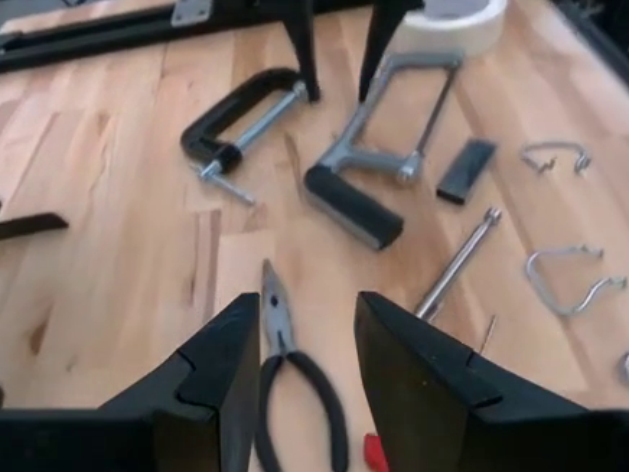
Input: Distance of the pliers seen at (322, 387) from the lens? In inches, please.
Output: 11.2
Input: Could you estimate how far the point at (250, 166) is from the camera? In inches, please.
Output: 16.9
Input: The point at (538, 315) is how far from the camera? In inches, please.
Output: 12.2
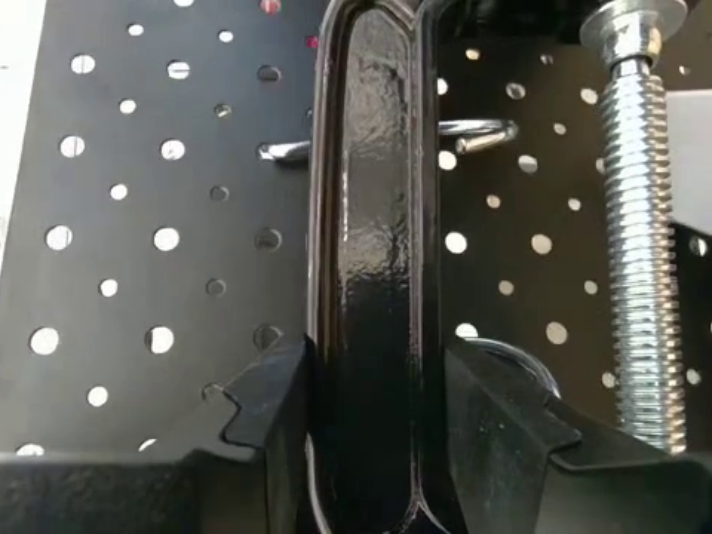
Input: Distance of the black C-clamp seen at (368, 252) from the lens? In inches, please.
Output: 4.1
Input: Could you estimate how far the point at (350, 66) is from the camera? In inches, please.
Output: 4.3
Input: The point at (436, 511) is how far from the camera? In inches, please.
Output: 3.7
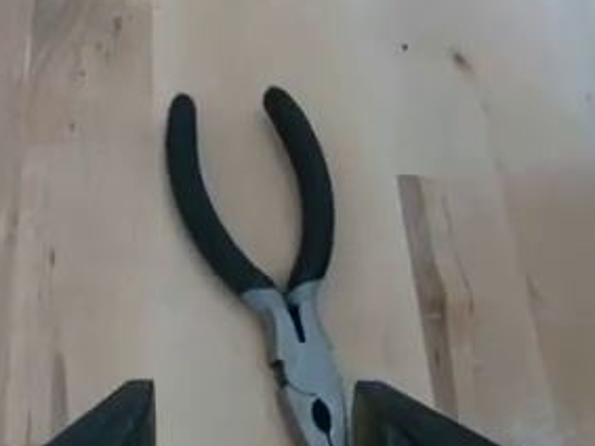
Input: Distance of the point at (398, 91) from the lens? In inches, please.
Output: 11.2
Input: Could you estimate how far the pliers seen at (278, 285) is from the camera? In inches, please.
Output: 8.9
Input: The point at (80, 398) is how far from the camera? In inches, please.
Output: 7.4
